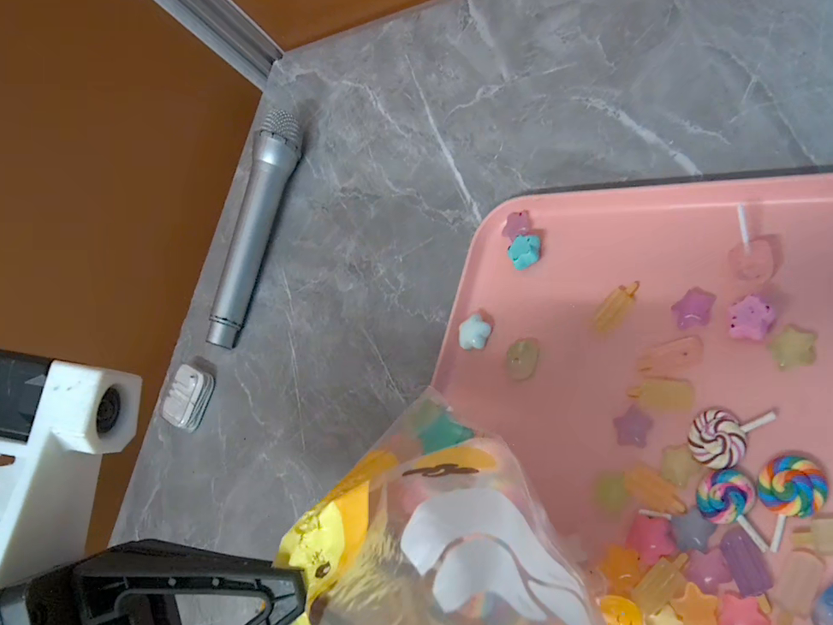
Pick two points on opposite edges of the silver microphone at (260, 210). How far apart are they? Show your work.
Physical span ≈ 22.9 cm
Endpoints: (227, 347), (285, 112)
Span in pixels = √((285 - 227)² + (347 - 112)²) = 242 px
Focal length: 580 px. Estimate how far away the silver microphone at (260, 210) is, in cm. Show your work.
Depth = focal length · physical span / span in pixels = 580 · 22.9 / 242 = 54.9 cm
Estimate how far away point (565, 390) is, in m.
0.356
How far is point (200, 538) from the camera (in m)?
0.537
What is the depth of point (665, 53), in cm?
38.4
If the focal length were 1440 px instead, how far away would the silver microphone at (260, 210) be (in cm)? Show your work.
Depth = focal length · physical span / span in pixels = 1440 · 22.9 / 242 = 136.3 cm
